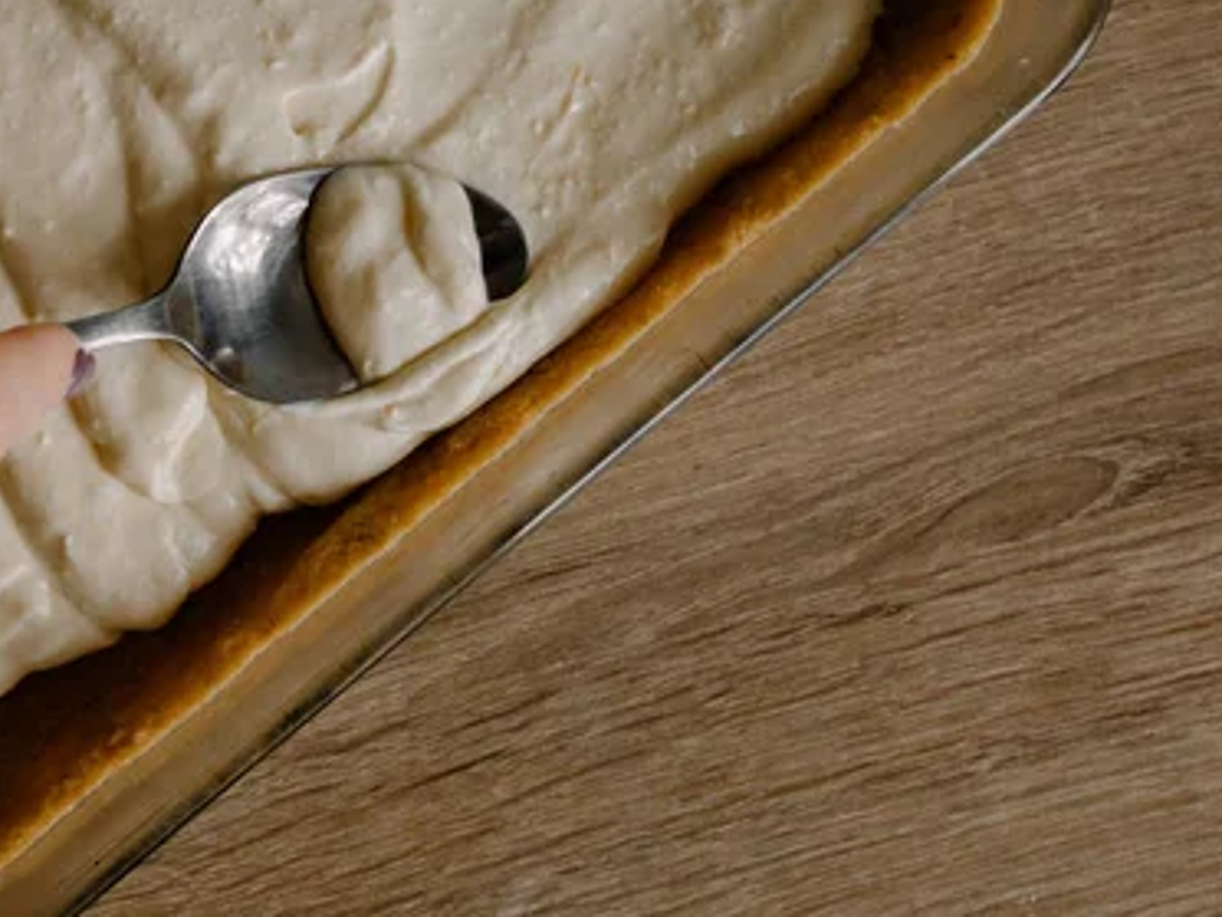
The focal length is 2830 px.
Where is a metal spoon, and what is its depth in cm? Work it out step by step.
Location: (274, 294)
Edge pixels: (77, 336), (523, 235)
Span in the image = √((523 - 77)² + (336 - 235)²) = 457 px
Actual span ≈ 7.2 cm
Distance = focal length × actual span / span in the image = 2830 × 7.2 / 457 = 44.6 cm
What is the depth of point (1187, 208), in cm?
51.2
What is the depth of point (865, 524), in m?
0.510
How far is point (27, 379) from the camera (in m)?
0.391
